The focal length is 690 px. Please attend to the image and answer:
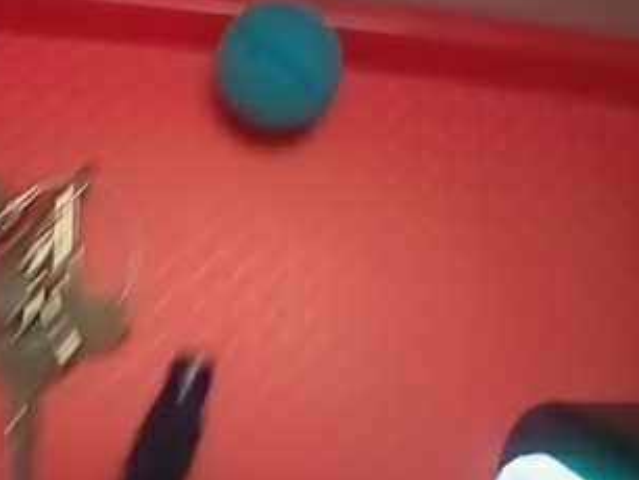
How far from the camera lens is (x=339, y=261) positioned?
9.03 inches

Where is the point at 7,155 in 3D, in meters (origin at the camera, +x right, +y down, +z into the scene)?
(-0.102, -0.028, 0.215)

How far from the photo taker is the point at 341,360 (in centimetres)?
22.2

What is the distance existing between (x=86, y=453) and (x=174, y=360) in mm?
39

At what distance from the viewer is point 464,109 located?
0.252m

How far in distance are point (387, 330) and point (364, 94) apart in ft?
0.269

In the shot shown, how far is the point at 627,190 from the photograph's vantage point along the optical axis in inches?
10.14

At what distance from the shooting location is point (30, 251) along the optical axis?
0.207 meters

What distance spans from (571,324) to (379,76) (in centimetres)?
10.6

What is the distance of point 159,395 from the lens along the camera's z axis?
20.3 cm

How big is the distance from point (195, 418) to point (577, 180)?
15.5 centimetres

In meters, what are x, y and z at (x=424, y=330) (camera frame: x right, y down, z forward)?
(0.034, 0.029, 0.230)

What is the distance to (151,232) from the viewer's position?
0.219m

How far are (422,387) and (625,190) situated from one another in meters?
0.103

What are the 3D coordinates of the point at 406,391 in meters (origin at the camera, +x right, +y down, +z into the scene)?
(0.027, 0.048, 0.225)

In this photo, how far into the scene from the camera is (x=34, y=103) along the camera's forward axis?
0.221m

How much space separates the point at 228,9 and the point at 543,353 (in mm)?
155

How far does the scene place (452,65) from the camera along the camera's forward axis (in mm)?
251
